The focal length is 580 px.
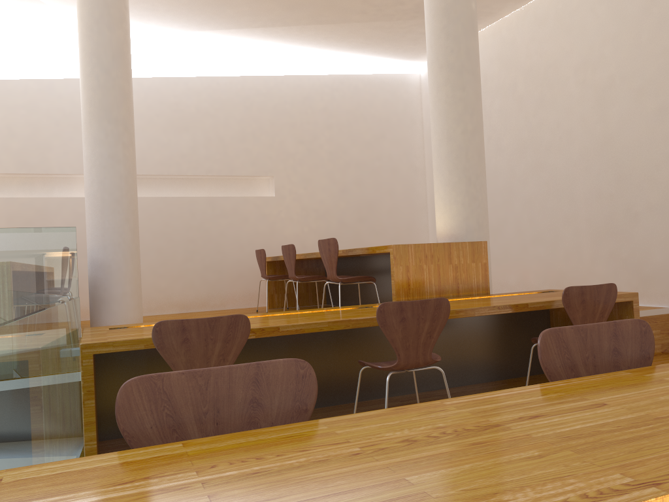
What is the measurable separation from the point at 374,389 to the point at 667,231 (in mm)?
2902

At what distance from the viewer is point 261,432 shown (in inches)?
39.1

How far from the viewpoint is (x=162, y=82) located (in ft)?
22.6

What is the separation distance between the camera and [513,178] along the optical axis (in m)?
6.49

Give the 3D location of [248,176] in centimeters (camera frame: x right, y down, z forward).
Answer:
(-108, -94, 726)

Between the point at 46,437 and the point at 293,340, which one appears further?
the point at 293,340

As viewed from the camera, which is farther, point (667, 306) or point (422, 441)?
point (667, 306)

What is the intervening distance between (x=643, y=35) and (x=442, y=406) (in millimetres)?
4968

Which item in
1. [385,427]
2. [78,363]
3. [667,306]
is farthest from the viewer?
[667,306]

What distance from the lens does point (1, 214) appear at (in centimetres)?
620

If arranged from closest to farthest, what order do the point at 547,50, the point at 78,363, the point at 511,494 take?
the point at 511,494 < the point at 78,363 < the point at 547,50

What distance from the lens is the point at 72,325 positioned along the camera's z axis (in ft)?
9.11

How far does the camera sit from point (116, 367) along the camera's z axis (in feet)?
10.2

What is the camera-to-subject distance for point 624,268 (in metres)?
5.17

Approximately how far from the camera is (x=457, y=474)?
2.48ft

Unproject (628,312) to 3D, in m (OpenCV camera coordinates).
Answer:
(1.84, 0.38, 3.62)

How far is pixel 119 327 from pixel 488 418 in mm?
2455

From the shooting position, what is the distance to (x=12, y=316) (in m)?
2.96

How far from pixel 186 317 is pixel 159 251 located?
3.35ft

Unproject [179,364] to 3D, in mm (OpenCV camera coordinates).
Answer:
(-612, 447, 2284)

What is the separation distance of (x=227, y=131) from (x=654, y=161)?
15.3ft

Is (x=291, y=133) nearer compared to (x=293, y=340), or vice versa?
(x=293, y=340)

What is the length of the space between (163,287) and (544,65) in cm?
485
